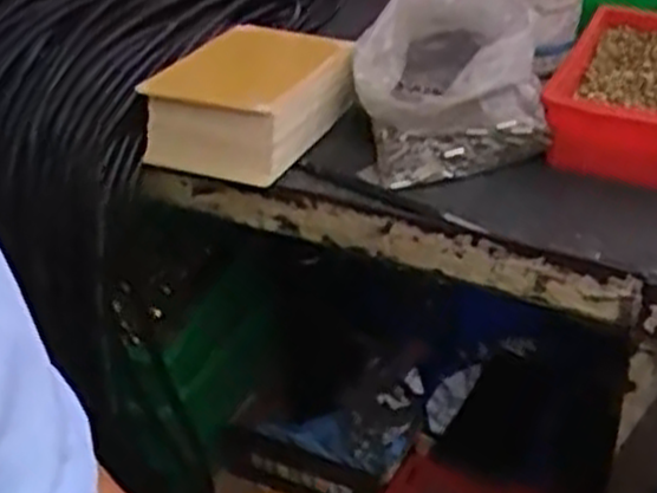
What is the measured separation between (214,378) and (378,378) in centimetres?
17.0

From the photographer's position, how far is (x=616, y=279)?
571 millimetres

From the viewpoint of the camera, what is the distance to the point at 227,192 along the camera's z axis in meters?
0.673

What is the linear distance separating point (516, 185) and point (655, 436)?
199 mm

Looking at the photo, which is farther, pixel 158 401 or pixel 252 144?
pixel 158 401

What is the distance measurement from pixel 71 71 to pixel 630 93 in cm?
42.1

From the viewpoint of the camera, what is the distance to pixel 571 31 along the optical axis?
777 millimetres

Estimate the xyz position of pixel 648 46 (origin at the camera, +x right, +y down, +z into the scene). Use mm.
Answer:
(250, -157, 725)

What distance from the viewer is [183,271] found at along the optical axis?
1.008 meters

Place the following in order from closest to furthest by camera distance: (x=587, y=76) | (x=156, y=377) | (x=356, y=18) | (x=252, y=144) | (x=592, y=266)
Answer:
(x=592, y=266) < (x=252, y=144) < (x=587, y=76) < (x=156, y=377) < (x=356, y=18)

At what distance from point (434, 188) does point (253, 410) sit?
1.237 ft

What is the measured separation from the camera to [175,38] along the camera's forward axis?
2.460ft

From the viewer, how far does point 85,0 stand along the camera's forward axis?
77.2cm

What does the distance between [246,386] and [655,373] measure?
0.486m

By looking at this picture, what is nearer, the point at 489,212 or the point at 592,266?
the point at 592,266

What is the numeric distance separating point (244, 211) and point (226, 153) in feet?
0.158

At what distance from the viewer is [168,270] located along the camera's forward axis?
1000mm

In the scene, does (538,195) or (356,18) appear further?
(356,18)

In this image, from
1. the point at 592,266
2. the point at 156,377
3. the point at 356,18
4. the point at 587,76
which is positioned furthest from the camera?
the point at 356,18

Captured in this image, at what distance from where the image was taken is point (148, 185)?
0.711 m

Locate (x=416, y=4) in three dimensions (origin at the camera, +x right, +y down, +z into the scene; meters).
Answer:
(0.065, -0.178, 0.694)

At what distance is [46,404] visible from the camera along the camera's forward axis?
34.6 cm

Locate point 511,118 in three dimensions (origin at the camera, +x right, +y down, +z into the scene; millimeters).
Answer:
(123, -86, 635)
